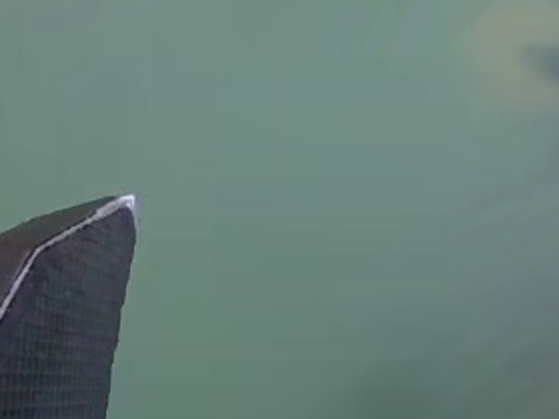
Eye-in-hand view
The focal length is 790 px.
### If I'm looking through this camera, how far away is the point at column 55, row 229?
3.3 in

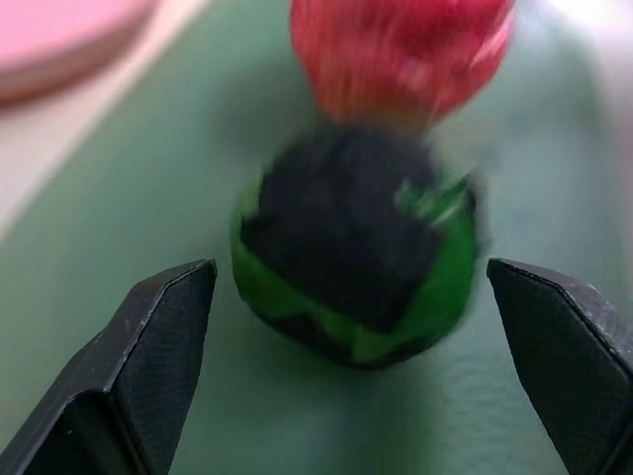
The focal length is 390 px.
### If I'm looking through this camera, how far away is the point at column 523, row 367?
3.3 in

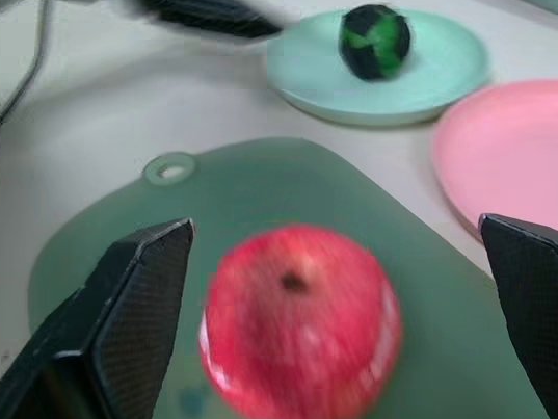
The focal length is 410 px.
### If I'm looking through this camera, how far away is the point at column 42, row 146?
12.5 in

